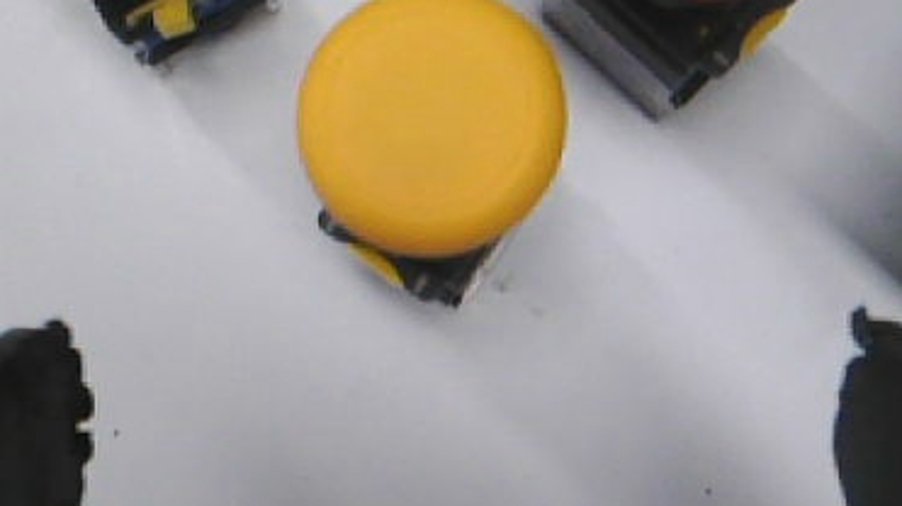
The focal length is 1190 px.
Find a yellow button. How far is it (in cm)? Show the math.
Position in the image: (433, 108)
Opposite edges: (300, 121), (565, 121)
Size in the image = 565 − 300 = 265 px
Real size ≈ 3.7 cm
Depth = focal length × real size ÷ size in the image = 1190 × 3.7 ÷ 265 = 16.6 cm
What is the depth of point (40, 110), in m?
0.244
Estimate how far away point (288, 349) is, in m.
0.231
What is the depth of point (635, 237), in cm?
23.4
